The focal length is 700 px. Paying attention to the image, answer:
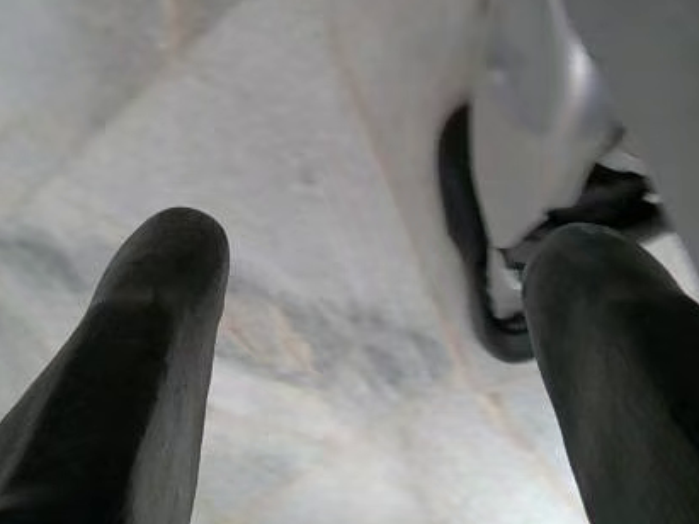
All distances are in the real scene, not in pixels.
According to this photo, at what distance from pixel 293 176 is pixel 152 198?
11.4cm

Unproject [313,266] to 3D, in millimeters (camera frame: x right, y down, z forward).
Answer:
(-28, 3, 547)

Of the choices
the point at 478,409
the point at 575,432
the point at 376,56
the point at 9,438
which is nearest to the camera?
the point at 9,438

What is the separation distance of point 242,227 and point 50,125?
170 millimetres

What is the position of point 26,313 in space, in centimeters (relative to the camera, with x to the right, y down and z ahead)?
(-27.0, 4.3, 57.4)

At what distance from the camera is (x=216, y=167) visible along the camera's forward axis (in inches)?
20.99

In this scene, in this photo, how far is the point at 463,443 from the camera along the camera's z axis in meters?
0.574

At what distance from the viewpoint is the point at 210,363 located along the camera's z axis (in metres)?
0.100

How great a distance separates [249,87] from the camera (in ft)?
1.694

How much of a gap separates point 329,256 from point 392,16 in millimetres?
186

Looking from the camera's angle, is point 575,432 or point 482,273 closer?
point 575,432

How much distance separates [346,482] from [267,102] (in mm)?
318

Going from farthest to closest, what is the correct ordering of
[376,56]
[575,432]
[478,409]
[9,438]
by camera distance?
[478,409]
[376,56]
[575,432]
[9,438]

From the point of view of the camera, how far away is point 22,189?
547 mm

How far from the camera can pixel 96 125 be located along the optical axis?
1.741 ft

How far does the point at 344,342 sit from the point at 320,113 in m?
0.182

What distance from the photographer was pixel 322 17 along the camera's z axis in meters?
0.500

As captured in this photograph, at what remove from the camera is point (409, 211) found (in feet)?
1.744

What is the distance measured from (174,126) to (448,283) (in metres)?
0.243

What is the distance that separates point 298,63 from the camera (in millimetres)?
510

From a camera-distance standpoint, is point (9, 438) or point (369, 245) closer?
point (9, 438)

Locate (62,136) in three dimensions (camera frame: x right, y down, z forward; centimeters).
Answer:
(-22.6, -9.8, 53.5)

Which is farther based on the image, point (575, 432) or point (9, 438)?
point (575, 432)
